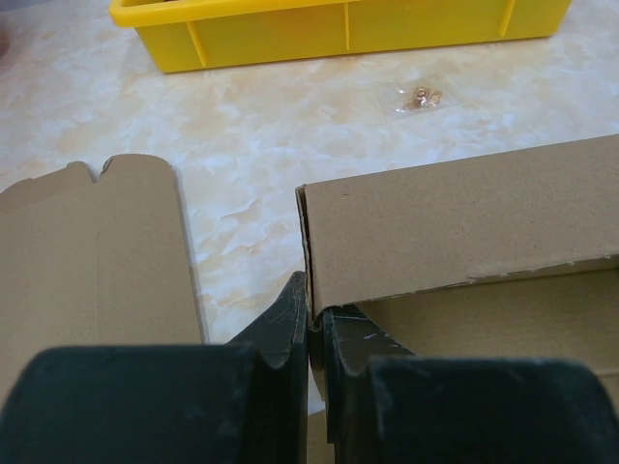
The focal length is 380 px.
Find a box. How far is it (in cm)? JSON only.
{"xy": [188, 34], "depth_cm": 30.0}
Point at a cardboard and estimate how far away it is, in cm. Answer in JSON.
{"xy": [95, 265], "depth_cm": 22.0}
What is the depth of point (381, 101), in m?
0.287
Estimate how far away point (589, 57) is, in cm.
29.1
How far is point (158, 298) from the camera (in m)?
0.206
